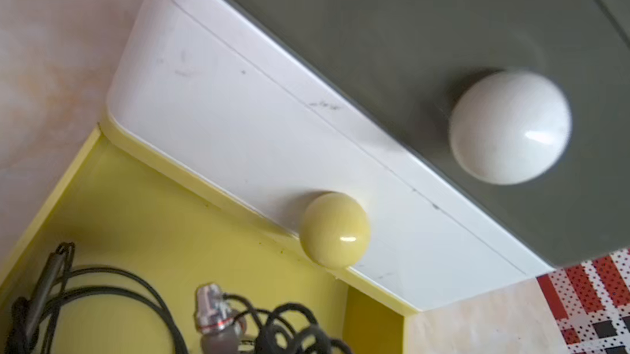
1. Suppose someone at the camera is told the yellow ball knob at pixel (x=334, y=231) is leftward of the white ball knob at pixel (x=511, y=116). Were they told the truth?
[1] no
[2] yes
[2] yes
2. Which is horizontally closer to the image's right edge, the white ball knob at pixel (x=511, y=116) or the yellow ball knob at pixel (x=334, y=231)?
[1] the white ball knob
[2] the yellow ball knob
[1] the white ball knob
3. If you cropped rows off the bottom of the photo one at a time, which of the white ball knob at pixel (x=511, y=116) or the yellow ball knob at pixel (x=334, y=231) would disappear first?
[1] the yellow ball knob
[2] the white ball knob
[1] the yellow ball knob
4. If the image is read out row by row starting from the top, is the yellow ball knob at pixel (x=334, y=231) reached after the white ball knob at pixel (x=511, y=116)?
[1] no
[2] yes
[2] yes
